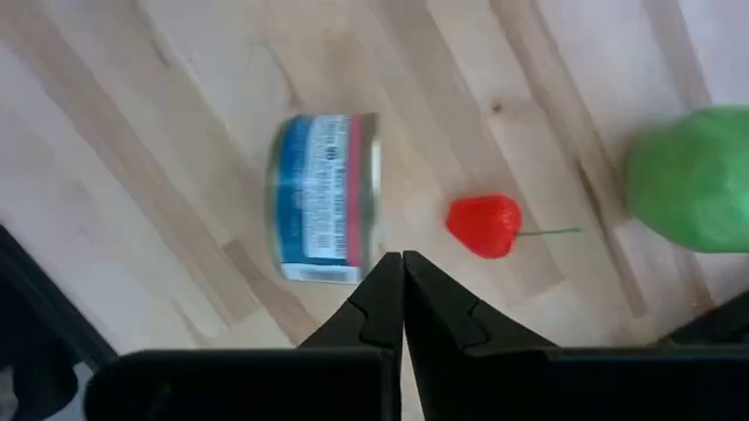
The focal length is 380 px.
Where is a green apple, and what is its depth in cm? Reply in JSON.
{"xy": [692, 176], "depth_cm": 18.6}
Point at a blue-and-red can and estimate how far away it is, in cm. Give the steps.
Pixel: (322, 200)
Edges: (323, 115), (323, 281)
Size in pixels = 281 − 115 = 166 px
Physical size ≈ 7.2 cm
Depth = focal length × physical size / size in pixels = 380 × 7.2 / 166 = 16.5 cm
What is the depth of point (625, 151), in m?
0.236
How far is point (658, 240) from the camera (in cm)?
25.1
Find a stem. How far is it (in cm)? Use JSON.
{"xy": [548, 233], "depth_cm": 24.5}
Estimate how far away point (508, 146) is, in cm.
23.1
